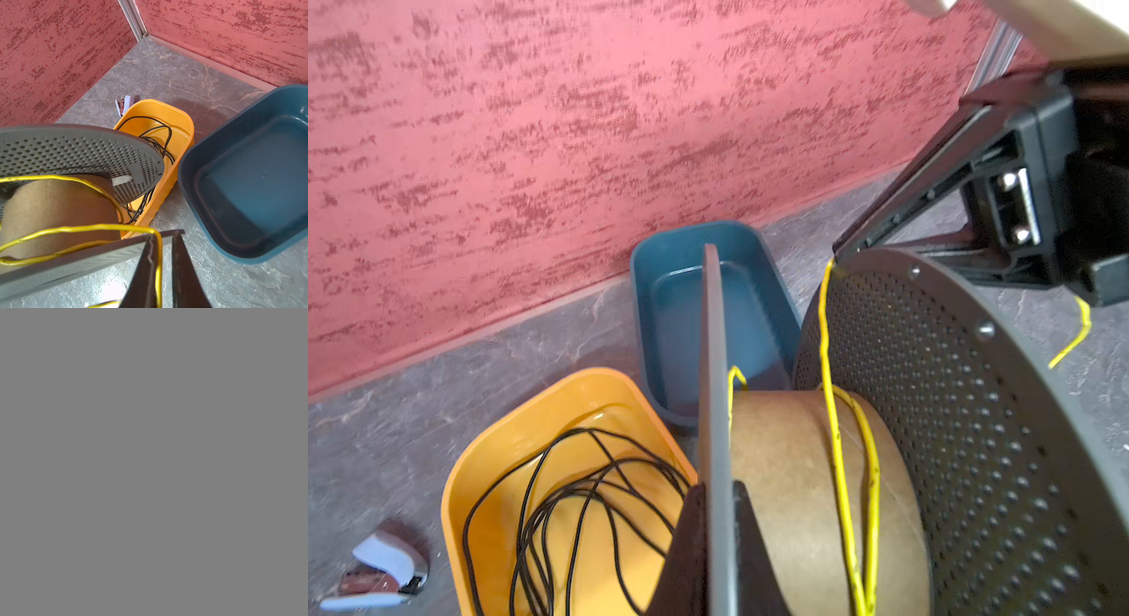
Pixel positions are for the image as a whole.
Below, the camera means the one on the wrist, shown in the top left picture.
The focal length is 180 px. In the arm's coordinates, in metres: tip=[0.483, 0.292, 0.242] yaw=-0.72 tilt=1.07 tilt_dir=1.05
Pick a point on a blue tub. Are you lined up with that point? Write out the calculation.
Blue tub: pixel (298, 167)
Going straight down, the gripper lands at: (211, 258)
Offset right in the picture ≈ 0.152 m
Offset up in the picture ≈ 0.112 m
Picture right, in the arm's axes = (cos(yaw), sin(yaw)) = (cos(-0.72), sin(-0.72)) = (0.752, -0.659)
Picture up, in the arm's axes = (-sin(yaw), cos(yaw)) = (0.659, 0.752)
Move = offset right × picture right + offset up × picture up = 0.152 × (0.752, -0.659) + 0.112 × (0.659, 0.752) = (0.188, -0.016) m
New position = tip + move = (0.483, 0.292) + (0.188, -0.016) = (0.671, 0.276) m
Distance to move = √(0.188² + (-0.016)²) = 0.189 m
Lined up (within 0.02 m)? 0.189 ≥ 0.02, so no
